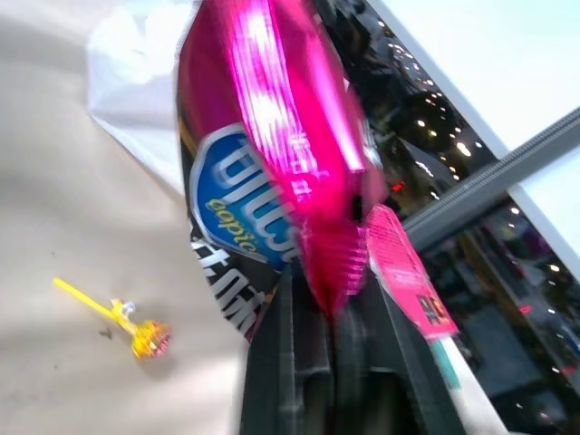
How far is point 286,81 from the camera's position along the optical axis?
0.07 metres

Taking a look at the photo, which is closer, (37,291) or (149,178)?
(37,291)

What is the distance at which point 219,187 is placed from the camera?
0.10 meters

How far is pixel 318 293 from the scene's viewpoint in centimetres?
7.1

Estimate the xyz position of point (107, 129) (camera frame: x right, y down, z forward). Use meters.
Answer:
(-0.167, -0.082, 0.333)

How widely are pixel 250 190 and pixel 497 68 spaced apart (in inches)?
34.92

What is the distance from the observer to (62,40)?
1.166 ft

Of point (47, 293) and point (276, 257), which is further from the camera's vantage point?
point (47, 293)

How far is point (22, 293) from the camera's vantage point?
0.21 m

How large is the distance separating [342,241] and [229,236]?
0.05 meters

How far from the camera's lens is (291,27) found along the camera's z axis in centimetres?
7.0

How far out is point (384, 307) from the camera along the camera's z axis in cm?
6.7

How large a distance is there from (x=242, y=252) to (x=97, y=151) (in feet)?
0.87

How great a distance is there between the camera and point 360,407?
0.06 m

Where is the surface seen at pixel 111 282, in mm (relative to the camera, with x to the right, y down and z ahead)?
(-122, 46, 248)

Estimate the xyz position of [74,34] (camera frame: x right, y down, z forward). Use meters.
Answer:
(-0.220, -0.190, 0.369)

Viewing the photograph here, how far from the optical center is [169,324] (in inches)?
10.17

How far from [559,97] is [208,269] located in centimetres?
88.1

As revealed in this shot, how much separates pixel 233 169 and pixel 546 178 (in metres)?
0.87

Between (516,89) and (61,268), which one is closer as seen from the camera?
(61,268)

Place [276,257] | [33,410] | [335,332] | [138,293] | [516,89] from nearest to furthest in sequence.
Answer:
[335,332]
[276,257]
[33,410]
[138,293]
[516,89]

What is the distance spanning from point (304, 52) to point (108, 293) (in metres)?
0.23

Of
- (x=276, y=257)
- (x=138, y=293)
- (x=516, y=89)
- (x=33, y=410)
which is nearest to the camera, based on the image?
(x=276, y=257)
